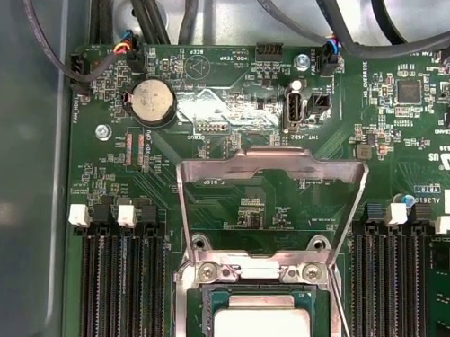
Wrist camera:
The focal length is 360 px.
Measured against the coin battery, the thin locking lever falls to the right in the image.
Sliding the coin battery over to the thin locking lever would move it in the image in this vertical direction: down.
